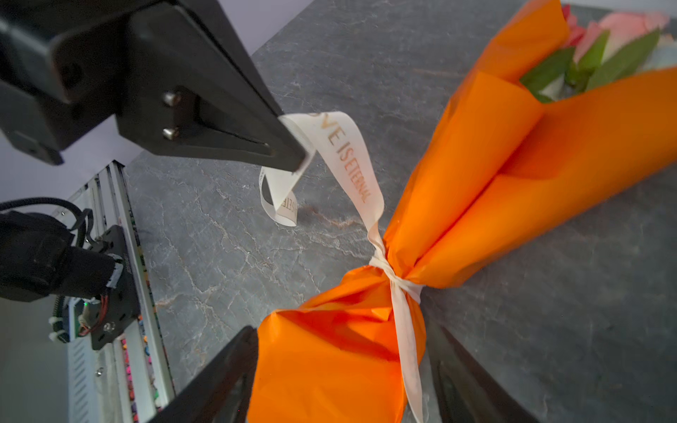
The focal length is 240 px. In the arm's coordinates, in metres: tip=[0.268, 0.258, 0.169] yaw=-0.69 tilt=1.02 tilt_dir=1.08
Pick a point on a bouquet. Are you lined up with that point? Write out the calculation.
Bouquet: pixel (344, 348)
Going straight down, the gripper lands at: (386, 344)
Offset right in the image ≈ -0.029 m
Offset up in the image ≈ -0.004 m
Image right, in the arm's axes = (cos(yaw), sin(yaw)) = (cos(-0.69), sin(-0.69)) = (0.771, -0.637)
Image up, in the arm's axes = (-sin(yaw), cos(yaw)) = (0.637, 0.771)
Move = offset right × image right + offset up × image up = -0.029 × (0.771, -0.637) + (-0.004) × (0.637, 0.771) = (-0.025, 0.015) m
New position = tip + move = (0.268, 0.258) + (-0.025, 0.015) = (0.243, 0.273) m
Distance to move = √((-0.025)² + 0.015²) = 0.029 m
Lined up (within 0.02 m)? 0.029 ≥ 0.02, so no
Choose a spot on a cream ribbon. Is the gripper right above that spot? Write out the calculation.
Cream ribbon: pixel (328, 133)
Going straight down, the gripper lands at: (386, 344)
Offset right in the image ≈ 0.002 m
Offset up in the image ≈ 0.084 m
Image right, in the arm's axes = (cos(yaw), sin(yaw)) = (cos(-0.69), sin(-0.69)) = (0.771, -0.637)
Image up, in the arm's axes = (-sin(yaw), cos(yaw)) = (0.637, 0.771)
Move = offset right × image right + offset up × image up = 0.002 × (0.771, -0.637) + 0.084 × (0.637, 0.771) = (0.055, 0.063) m
New position = tip + move = (0.268, 0.258) + (0.055, 0.063) = (0.323, 0.321) m
Distance to move = √(0.055² + 0.063²) = 0.084 m
Lined up (within 0.02 m)? 0.084 ≥ 0.02, so no
